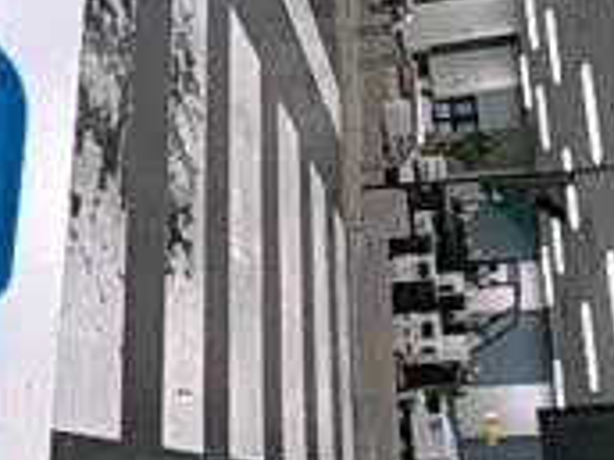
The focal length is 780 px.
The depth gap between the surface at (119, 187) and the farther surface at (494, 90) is 6.71 m.
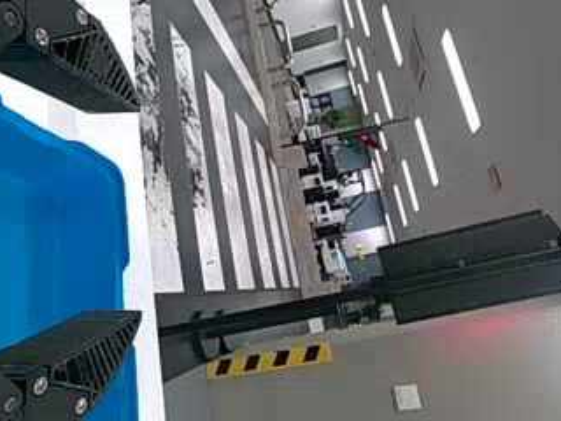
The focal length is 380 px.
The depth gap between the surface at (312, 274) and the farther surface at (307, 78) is 1.60 m.
